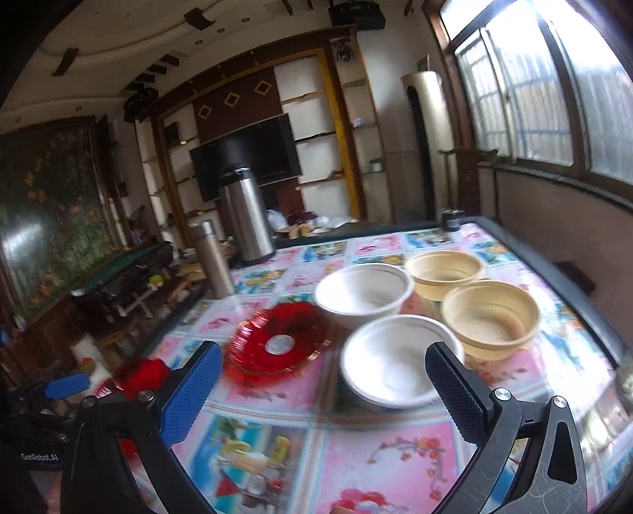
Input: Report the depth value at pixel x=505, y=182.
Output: 1.21m
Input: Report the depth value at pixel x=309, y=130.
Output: 2.17m
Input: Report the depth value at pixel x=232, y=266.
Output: 0.74m
